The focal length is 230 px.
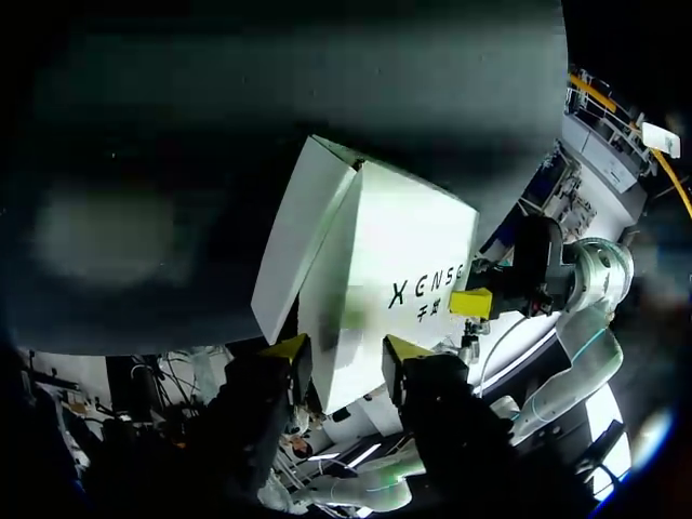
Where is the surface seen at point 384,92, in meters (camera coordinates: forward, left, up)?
(0.106, -0.021, 0.093)

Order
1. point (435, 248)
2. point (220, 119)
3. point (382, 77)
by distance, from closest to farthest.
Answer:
point (220, 119), point (382, 77), point (435, 248)

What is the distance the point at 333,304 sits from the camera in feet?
0.37

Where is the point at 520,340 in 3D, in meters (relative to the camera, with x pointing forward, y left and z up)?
(3.347, -3.434, -1.709)

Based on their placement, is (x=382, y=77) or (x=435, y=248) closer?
(x=382, y=77)

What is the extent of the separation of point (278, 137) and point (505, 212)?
0.63 metres

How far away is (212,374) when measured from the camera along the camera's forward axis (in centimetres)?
78.1

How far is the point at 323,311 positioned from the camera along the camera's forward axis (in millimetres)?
118

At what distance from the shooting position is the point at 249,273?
15.1cm

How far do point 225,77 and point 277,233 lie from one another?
89 millimetres

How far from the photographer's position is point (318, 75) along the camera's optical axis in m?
0.08

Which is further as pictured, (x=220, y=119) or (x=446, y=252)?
(x=446, y=252)

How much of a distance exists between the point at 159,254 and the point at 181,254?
0.01 m

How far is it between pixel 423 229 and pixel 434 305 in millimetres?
88

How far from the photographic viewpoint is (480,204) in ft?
1.09

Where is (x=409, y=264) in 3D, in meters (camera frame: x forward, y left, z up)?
(0.139, -0.038, -0.006)

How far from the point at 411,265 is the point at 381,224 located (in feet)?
0.15

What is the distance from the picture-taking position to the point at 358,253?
0.340 ft

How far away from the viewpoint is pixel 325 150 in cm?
9.5

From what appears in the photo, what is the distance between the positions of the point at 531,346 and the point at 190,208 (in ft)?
16.98

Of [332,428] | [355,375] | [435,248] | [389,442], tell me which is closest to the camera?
[355,375]

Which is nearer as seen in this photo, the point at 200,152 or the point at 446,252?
the point at 200,152

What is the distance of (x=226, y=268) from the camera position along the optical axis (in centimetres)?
13.6
